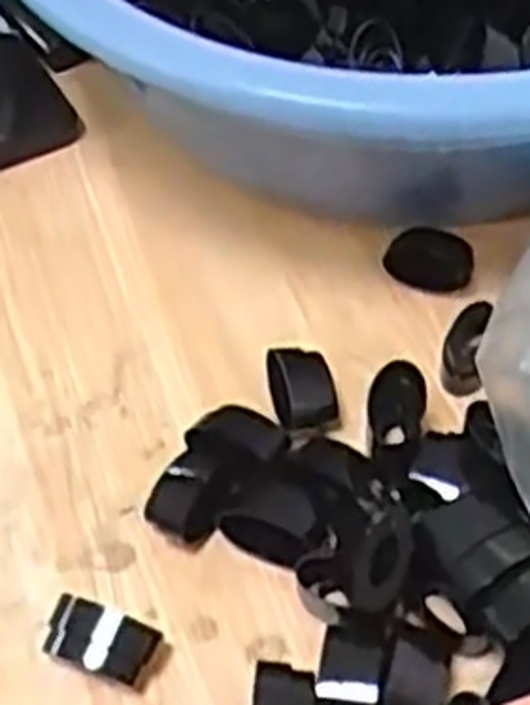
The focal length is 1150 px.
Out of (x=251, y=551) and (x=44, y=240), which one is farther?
(x=44, y=240)

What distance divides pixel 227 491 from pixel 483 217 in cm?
16.2

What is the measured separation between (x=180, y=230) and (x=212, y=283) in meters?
0.04

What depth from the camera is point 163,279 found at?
0.46 metres

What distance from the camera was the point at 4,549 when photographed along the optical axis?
1.267 feet

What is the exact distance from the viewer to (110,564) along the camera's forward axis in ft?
1.26

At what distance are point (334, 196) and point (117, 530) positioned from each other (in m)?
0.15

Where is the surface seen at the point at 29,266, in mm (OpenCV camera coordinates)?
(-95, -35, 473)

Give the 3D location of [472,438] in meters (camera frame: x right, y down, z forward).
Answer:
(0.069, 0.028, 0.380)

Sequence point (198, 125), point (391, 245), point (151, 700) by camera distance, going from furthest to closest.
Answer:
point (391, 245) > point (198, 125) > point (151, 700)

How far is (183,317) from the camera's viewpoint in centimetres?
44.8

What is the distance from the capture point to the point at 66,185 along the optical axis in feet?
1.64

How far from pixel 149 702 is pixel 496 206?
22.6cm

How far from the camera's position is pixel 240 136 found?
41.3cm

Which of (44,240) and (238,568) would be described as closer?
(238,568)

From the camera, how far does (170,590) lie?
37.9 cm

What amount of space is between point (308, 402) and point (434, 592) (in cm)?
8.0

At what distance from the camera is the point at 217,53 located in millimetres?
366

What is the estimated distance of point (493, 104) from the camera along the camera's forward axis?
0.38 meters

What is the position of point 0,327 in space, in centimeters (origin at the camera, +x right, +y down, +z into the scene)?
(-10.1, -1.0, 45.4)

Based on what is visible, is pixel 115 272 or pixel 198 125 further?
pixel 115 272

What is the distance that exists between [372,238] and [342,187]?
3.2 cm

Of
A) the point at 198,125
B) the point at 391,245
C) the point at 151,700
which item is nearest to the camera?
the point at 151,700
